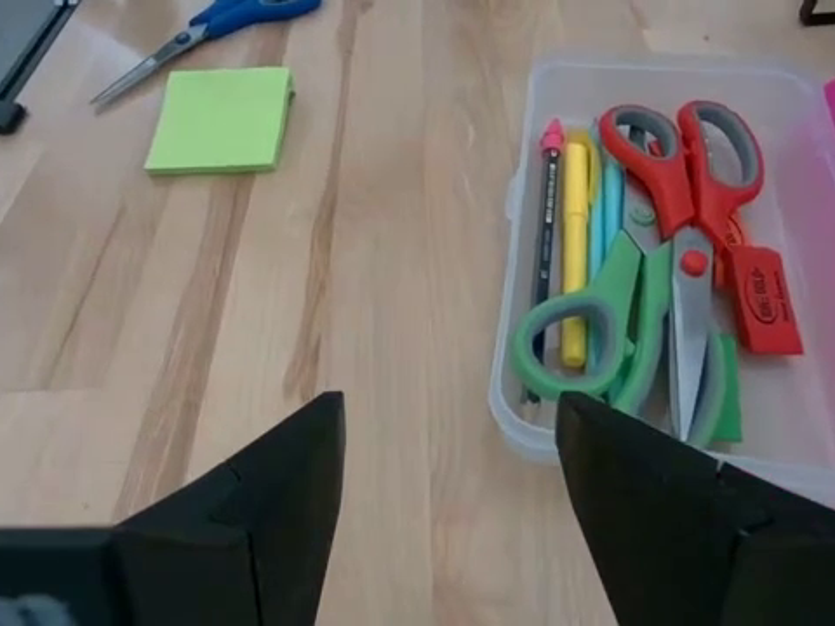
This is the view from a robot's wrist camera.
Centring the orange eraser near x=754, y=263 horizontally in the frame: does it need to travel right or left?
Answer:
Left.
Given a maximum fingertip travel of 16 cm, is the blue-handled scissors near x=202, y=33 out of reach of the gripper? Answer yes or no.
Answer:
Yes.
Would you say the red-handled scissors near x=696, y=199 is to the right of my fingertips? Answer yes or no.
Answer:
Yes.
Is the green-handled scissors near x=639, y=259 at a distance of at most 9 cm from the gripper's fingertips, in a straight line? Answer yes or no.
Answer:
No.
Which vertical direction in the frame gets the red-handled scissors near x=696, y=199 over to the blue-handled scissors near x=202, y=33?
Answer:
Up.
